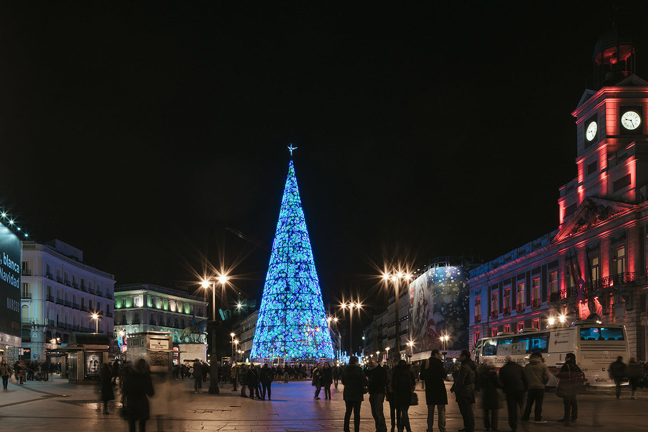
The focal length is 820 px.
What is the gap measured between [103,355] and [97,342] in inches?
79.9

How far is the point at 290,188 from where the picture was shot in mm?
62517

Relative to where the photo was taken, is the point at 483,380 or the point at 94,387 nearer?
the point at 483,380

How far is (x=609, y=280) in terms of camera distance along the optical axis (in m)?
50.1

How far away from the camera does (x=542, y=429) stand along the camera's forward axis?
1675 cm

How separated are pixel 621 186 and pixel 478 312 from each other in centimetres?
2873

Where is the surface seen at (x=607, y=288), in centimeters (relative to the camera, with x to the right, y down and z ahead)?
(1723, 442, 5000)

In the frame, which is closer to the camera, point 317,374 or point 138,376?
point 138,376

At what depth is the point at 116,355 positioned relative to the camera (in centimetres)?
7372

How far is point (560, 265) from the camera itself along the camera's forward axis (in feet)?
193

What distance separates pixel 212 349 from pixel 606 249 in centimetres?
2818

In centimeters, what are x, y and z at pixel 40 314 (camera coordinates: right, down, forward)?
(-2643, 923, 7701)

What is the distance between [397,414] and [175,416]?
504cm

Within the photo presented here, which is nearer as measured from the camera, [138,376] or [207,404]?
[138,376]

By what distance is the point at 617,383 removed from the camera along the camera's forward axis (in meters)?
27.5

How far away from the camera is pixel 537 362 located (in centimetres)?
1801

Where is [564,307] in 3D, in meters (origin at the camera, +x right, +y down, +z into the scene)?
(16.81, 6.41, 57.61)

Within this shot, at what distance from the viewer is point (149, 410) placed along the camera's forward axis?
12131mm

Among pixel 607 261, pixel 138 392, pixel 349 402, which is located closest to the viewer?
pixel 138 392

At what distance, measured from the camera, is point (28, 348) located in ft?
249

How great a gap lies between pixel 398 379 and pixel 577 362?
23.4m

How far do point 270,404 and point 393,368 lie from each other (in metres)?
12.4

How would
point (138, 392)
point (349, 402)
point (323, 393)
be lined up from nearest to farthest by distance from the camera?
point (138, 392)
point (349, 402)
point (323, 393)
